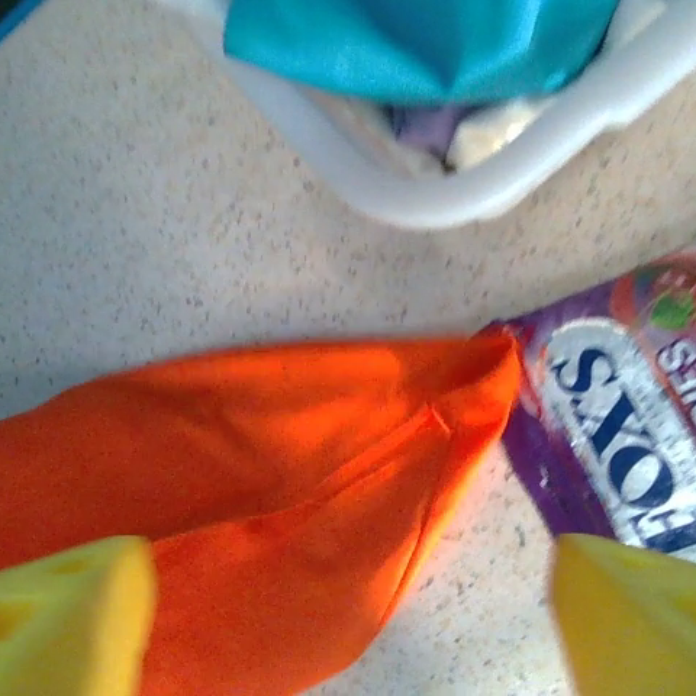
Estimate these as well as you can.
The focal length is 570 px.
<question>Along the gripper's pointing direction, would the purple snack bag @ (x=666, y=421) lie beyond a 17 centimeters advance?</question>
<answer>no</answer>
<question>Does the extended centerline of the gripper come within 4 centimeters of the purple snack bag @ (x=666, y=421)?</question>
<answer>no</answer>
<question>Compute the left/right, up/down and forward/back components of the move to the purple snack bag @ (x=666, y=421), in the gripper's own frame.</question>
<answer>right: 10.4 centimeters, down: 2.9 centimeters and forward: 8.7 centimeters</answer>
